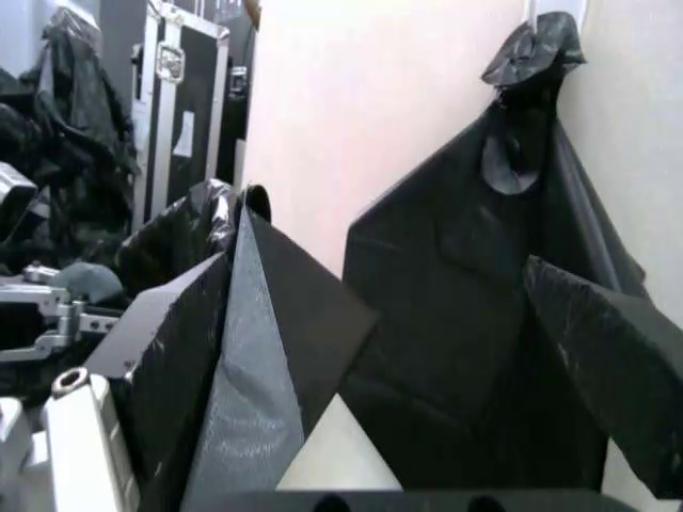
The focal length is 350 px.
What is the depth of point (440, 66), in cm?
39.0
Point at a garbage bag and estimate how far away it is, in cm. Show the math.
Pixel: (459, 389)
Edges: (346, 249), (625, 251)
Span in pixels = sqrt((625 - 346)^2 + (251 - 249)^2) = 279 px
Physical span: about 24.2 cm
Distance = focal length * physical span / span in pixels = 350 * 24.2 / 279 = 30.4 cm
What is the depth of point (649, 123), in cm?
24.7
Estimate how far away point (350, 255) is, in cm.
38.7
